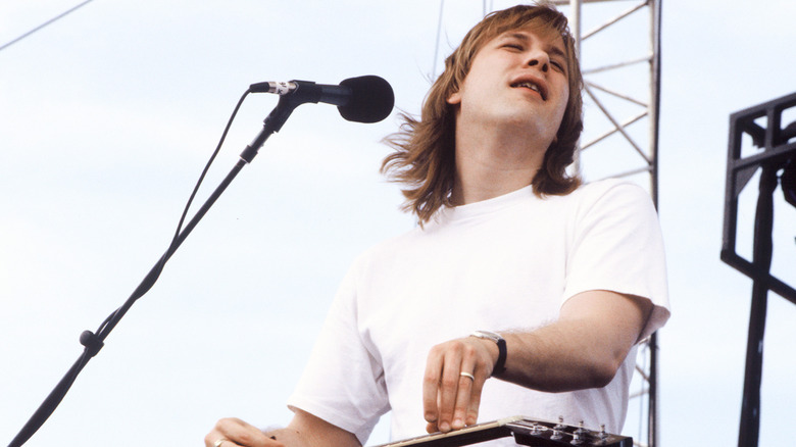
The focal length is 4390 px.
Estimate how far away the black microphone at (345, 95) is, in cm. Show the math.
Edge pixels: (249, 93), (393, 93)
Actual span parallel to the image plane ≈ 18.1 cm
Span in the image = 393 - 249 = 144 px
Distance from the camera = focal length × actual span / span in the image = 4390 × 18.1 / 144 = 551.8 cm
